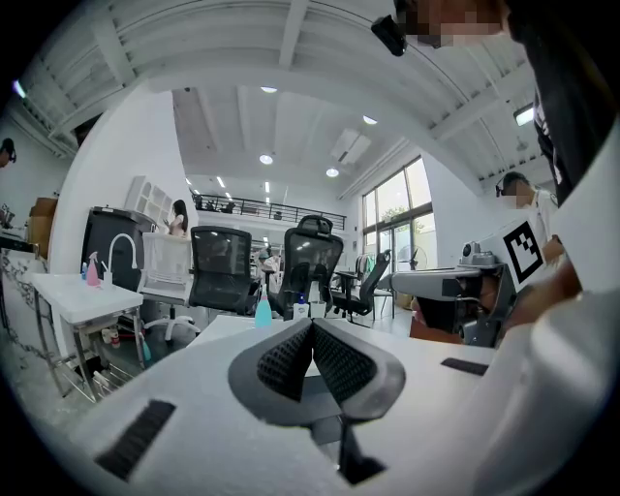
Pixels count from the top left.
[request] Tell me how far into the scene the spot at (292, 274) sits, measured from the camera. A rough figure will do.
[reply] Approx. 1.1 m
[request] How much is the distance from the spray bottle at (263, 309) to the spot at (292, 274)? A rough figure will do.
[reply] Approx. 0.5 m
[request] Tell me the distance between the camera and the spray bottle at (263, 309). A rough figure will do.
[reply] Approx. 0.6 m
[request] Tell me if the spot at (444, 262) is nearer to the camera than 6 m. Reply YES or NO.
[reply] YES
